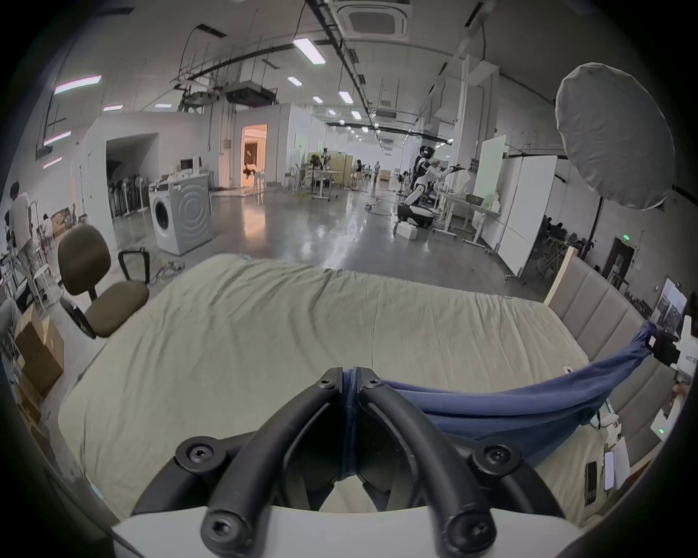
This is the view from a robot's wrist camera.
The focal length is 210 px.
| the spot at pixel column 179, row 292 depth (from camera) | 0.65 m |
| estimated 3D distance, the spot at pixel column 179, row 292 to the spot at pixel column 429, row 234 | 3.55 m |
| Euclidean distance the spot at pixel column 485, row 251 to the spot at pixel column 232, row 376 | 3.83 m |
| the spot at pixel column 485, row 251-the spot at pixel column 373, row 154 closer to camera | The spot at pixel column 485, row 251 |
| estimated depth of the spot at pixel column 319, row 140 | 5.92 m |
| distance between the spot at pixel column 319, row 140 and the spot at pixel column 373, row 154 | 1.92 m |
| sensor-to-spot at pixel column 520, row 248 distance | 2.18 m |
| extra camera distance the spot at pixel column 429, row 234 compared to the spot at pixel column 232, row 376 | 2.96 m |
